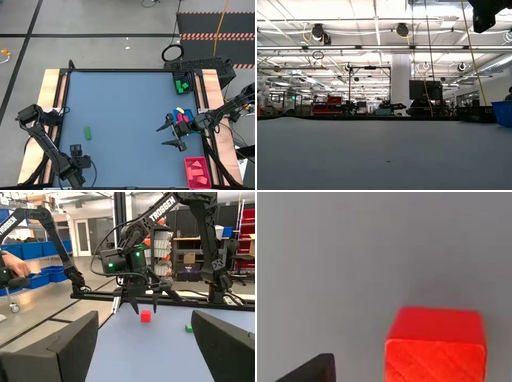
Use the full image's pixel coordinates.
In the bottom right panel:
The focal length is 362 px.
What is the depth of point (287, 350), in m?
0.15
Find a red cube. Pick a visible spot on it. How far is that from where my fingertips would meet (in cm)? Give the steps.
Where the fingertips would meet: pixel (425, 369), depth: about 11.0 cm
Red cube: pixel (436, 366), depth: about 11.4 cm
Ahead = object depth - fingertip depth = 11.4 - 11.0 = 0.4 cm
Right of the fingertips: about 0.4 cm
Down from the fingertips: about 0.0 cm
Total distance = sqrt(ahead^2 + right^2 + down^2) = sqrt(0.4^2 + 0.4^2 + 0.0^2) = 0.6 cm
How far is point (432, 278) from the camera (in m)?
0.13
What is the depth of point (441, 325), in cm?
12.3
